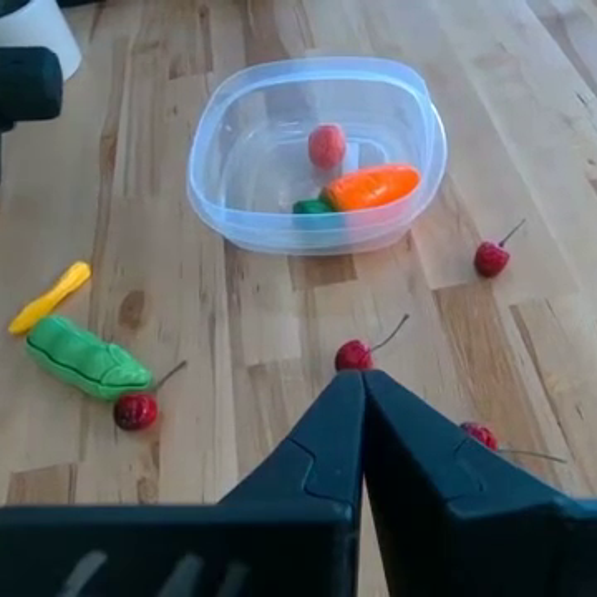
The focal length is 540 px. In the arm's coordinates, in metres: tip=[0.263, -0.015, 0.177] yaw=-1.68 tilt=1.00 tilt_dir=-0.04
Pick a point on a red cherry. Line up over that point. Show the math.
Red cherry: at (136, 405)
Where the gripper would land: (378, 573)
Gap right in the image: about -0.132 m
Gap up in the image: about 0.088 m
Image right, in the arm's axes = (cos(yaw), sin(yaw)) = (cos(-1.68), sin(-1.68)) = (-0.109, -0.994)
Image up, in the arm's axes = (-sin(yaw), cos(yaw)) = (0.994, -0.109)
Move = gap right * image right + gap up * image up = -0.132 * (-0.109, -0.994) + 0.088 * (0.994, -0.109) = (0.102, 0.122) m
Target = tip + move = (0.263, -0.015) + (0.102, 0.122) = (0.365, 0.107) m
Distance to move = sqrt(0.102^2 + 0.122^2) = 0.159 m
Lined up to begin with (within 0.02 m)? 0.159 >= 0.02, so no
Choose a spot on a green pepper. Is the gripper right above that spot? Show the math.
Green pepper: at (82, 359)
Where the gripper would land: (378, 573)
Gap right in the image: about -0.164 m
Gap up in the image: about 0.112 m
Image right, in the arm's axes = (cos(yaw), sin(yaw)) = (cos(-1.68), sin(-1.68)) = (-0.109, -0.994)
Image up, in the arm's axes = (-sin(yaw), cos(yaw)) = (0.994, -0.109)
Move = gap right * image right + gap up * image up = -0.164 * (-0.109, -0.994) + 0.112 * (0.994, -0.109) = (0.129, 0.151) m
Target = tip + move = (0.263, -0.015) + (0.129, 0.151) = (0.392, 0.136) m
Distance to move = sqrt(0.129^2 + 0.151^2) = 0.199 m
Lined up (within 0.02 m)? 0.199 >= 0.02, so no
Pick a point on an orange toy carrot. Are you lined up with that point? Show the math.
Orange toy carrot: at (377, 184)
Where the gripper would land: (378, 573)
Gap right in the image: about 0.017 m
Gap up in the image: about 0.227 m
Image right, in the arm's axes = (cos(yaw), sin(yaw)) = (cos(-1.68), sin(-1.68)) = (-0.109, -0.994)
Image up, in the arm's axes = (-sin(yaw), cos(yaw)) = (0.994, -0.109)
Move = gap right * image right + gap up * image up = 0.017 * (-0.109, -0.994) + 0.227 * (0.994, -0.109) = (0.224, -0.042) m
Target = tip + move = (0.263, -0.015) + (0.224, -0.042) = (0.487, -0.057) m
Distance to move = sqrt(0.224^2 + (-0.042)^2) = 0.228 m
Lined up (within 0.02 m)? 0.228 >= 0.02, so no
